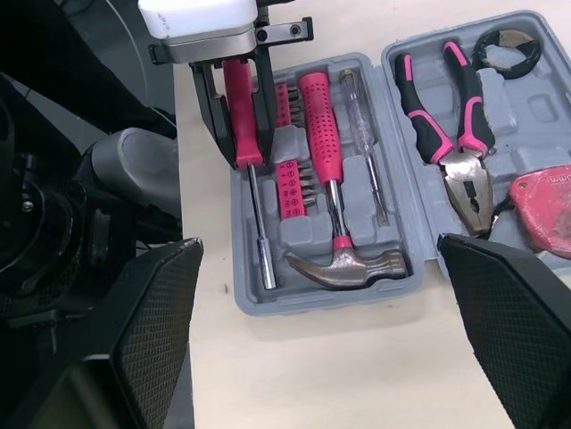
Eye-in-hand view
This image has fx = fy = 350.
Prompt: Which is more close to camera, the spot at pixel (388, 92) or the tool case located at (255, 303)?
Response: The tool case located at (255, 303), by the look of it.

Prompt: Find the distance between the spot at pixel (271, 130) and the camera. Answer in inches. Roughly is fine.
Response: The depth is 9 inches.

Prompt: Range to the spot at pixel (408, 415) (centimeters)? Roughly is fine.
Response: Around 20 centimeters.

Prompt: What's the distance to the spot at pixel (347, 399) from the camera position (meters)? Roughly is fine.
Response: I'd say 0.21 meters.

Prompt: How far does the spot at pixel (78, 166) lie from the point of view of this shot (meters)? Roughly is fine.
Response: Close to 0.41 meters.

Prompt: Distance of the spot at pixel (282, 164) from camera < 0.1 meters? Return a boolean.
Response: False

